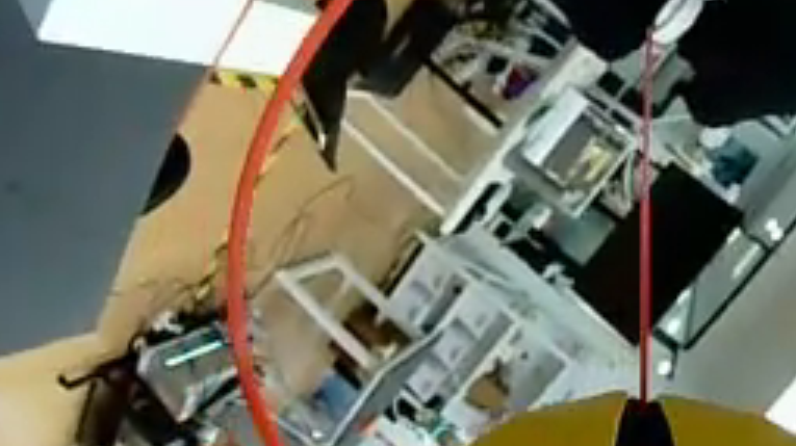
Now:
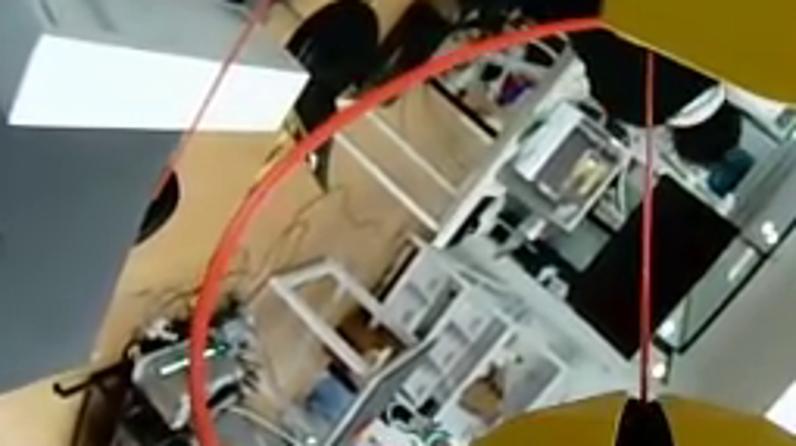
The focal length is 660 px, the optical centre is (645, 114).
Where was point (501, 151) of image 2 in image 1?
[507, 137]
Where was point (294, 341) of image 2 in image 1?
[301, 337]
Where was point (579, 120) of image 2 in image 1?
[584, 106]
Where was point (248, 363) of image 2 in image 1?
[253, 356]
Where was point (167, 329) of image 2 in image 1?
[172, 321]
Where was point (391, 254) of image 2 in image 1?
[397, 249]
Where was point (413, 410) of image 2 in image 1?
[418, 405]
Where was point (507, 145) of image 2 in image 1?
[513, 131]
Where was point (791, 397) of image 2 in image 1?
[792, 396]
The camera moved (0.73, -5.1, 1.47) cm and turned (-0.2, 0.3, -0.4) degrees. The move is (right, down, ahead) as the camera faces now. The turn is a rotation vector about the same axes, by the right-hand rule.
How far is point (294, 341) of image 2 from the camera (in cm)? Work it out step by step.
Same point in image 1: (301, 337)
Lens distortion: too large to triangulate
Depth by eye ≈ 358.0 cm
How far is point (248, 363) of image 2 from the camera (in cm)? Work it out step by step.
Same point in image 1: (253, 356)
Lens distortion: too large to triangulate
Depth by eye ≈ 261.4 cm
